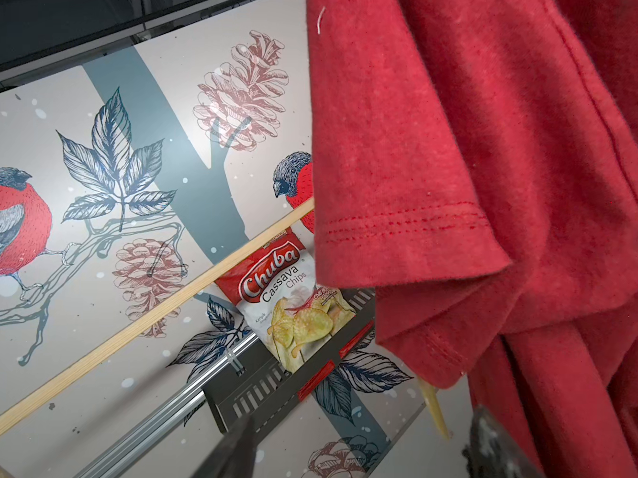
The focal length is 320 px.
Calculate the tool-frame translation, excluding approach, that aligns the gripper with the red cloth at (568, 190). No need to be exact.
It's 7 cm right and 5 cm up in the gripper's frame.
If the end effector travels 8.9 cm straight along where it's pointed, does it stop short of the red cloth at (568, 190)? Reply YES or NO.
NO
